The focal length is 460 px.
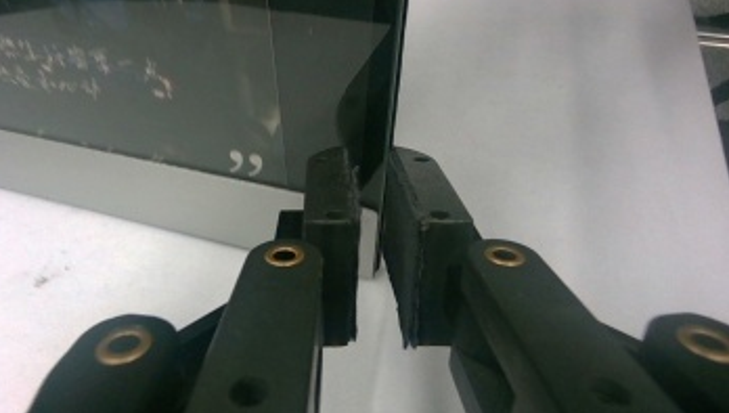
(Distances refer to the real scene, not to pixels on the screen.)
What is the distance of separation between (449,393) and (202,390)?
0.275ft

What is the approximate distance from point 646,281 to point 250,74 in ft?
0.397

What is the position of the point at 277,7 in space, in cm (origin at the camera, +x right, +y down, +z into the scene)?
(-1.6, -3.7, 8.3)

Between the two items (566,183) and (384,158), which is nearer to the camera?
(384,158)

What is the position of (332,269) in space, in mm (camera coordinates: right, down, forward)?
(-6, 11, 80)

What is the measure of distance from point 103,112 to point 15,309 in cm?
7.2

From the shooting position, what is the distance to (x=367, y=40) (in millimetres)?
83

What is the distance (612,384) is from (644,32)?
18.1 cm

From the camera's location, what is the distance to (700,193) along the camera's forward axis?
0.147 m

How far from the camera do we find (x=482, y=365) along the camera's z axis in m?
0.079

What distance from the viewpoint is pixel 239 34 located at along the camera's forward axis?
0.088m

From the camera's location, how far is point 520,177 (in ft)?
0.500

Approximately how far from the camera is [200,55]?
9.3 centimetres

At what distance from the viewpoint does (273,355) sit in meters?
0.055

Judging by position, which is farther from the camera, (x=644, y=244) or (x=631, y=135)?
(x=631, y=135)

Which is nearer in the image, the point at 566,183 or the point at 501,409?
the point at 501,409

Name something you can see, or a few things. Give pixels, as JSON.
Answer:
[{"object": "glass-fronted panel", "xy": [208, 82]}]

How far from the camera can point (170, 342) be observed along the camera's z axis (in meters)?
0.059
